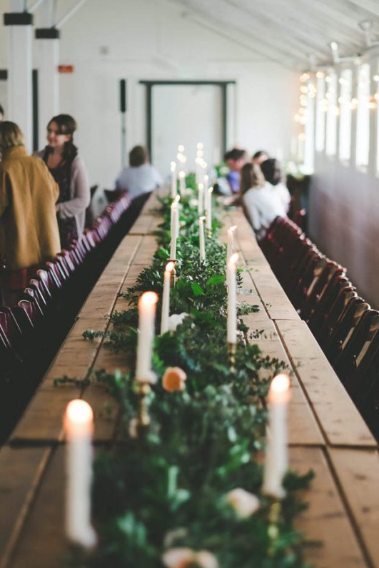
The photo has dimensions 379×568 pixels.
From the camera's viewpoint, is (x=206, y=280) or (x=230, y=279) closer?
(x=230, y=279)

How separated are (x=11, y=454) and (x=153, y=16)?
48.7 feet

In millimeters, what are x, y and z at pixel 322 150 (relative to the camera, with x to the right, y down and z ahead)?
(2005, -2021, 13386)

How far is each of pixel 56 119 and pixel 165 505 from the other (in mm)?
5237

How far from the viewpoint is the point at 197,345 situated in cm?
270

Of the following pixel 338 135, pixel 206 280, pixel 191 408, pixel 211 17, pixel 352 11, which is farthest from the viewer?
pixel 211 17

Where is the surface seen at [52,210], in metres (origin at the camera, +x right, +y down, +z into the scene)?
(-0.88, -0.47, 5.68)

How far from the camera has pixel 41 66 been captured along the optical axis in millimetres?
11922

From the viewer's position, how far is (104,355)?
9.81ft

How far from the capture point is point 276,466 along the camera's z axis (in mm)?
1451

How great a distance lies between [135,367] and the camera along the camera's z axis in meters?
2.79

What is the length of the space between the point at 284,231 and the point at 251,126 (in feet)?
30.4

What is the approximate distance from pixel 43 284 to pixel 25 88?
19.1 ft

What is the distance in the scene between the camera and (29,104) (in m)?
9.89

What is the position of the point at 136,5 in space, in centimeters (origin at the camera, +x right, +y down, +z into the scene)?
(-95, -504, 1602)

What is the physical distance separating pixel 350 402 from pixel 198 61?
14.2 m

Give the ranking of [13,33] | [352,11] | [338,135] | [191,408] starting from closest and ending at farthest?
[191,408], [352,11], [13,33], [338,135]

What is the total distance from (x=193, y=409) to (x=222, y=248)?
10.00 ft

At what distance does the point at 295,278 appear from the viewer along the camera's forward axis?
599 centimetres

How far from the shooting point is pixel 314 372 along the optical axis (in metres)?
2.89

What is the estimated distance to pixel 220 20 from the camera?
1422cm

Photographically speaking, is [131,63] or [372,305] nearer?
[372,305]
